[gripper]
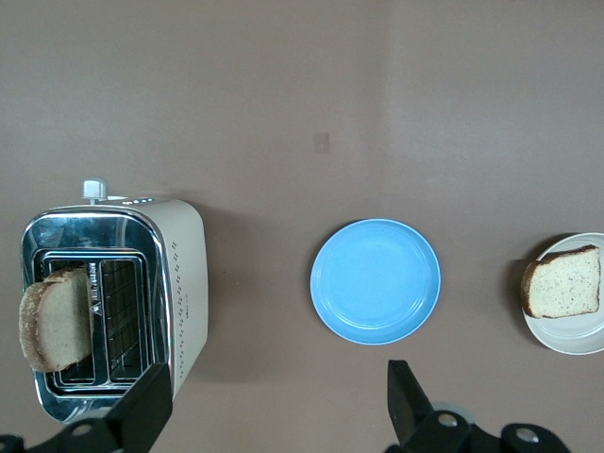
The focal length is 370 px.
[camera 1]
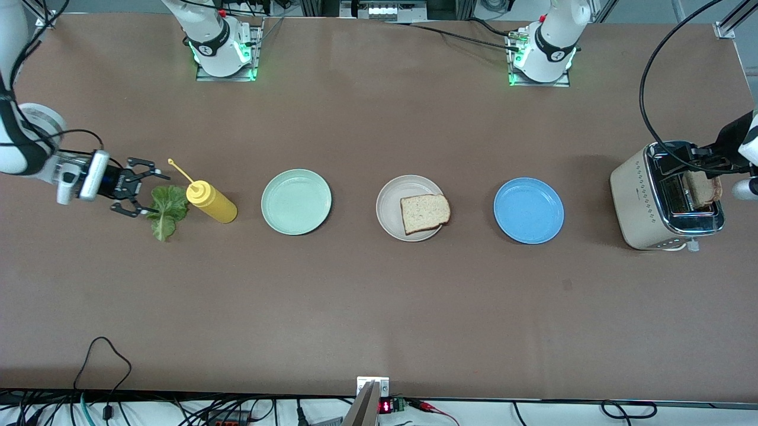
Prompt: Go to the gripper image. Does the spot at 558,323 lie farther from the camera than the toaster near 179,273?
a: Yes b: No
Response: a: Yes

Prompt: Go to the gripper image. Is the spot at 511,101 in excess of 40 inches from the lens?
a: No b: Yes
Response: a: No

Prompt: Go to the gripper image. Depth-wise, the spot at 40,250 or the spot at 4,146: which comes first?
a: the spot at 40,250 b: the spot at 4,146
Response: a: the spot at 40,250

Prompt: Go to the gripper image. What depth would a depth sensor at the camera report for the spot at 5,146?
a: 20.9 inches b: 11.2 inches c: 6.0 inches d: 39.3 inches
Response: a: 20.9 inches

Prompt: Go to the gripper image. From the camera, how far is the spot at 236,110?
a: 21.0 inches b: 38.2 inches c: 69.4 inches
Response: a: 21.0 inches

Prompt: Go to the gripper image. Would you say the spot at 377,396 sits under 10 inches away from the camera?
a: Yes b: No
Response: b: No

